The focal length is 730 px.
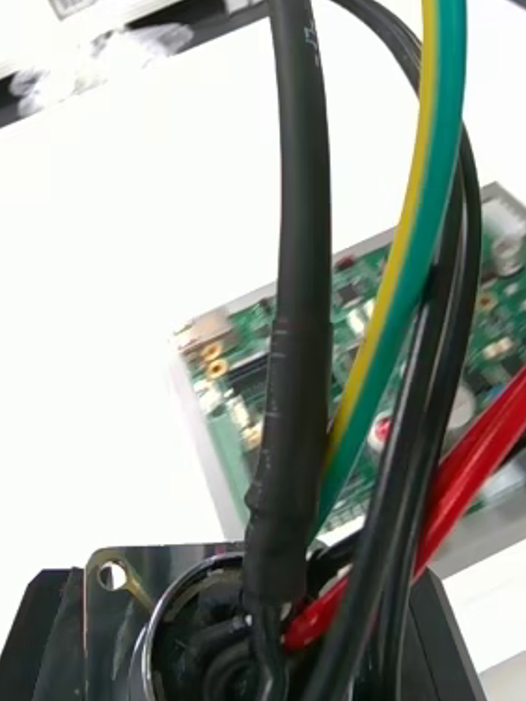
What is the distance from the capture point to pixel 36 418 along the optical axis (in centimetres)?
55.9

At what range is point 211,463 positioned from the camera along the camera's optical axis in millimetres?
318

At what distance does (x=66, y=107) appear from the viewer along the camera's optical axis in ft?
2.947

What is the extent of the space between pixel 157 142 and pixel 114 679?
0.743 meters

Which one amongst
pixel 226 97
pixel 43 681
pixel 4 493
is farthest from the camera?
pixel 226 97

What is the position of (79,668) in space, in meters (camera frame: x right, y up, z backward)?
(-0.023, -0.039, -0.094)

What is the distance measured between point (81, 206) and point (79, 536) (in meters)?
0.374

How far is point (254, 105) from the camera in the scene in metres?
0.781

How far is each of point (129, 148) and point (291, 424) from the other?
757 millimetres

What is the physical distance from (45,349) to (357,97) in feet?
1.244

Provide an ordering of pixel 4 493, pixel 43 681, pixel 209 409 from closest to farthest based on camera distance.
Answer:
pixel 43 681 → pixel 209 409 → pixel 4 493

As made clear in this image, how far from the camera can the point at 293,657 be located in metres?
0.093

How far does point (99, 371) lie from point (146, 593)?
0.484m

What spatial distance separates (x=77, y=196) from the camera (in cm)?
75.0

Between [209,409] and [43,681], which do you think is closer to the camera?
[43,681]

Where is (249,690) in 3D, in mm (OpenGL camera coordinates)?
(-2, -41, -94)

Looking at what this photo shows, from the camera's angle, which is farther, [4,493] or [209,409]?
[4,493]

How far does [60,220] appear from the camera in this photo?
0.728 metres

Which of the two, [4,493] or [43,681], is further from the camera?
[4,493]

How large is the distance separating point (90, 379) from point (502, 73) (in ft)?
1.638

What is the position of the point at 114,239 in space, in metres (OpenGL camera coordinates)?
(-0.140, 0.105, -0.681)

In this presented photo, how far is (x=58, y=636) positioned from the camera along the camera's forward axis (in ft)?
0.318

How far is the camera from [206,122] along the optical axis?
2.565 ft
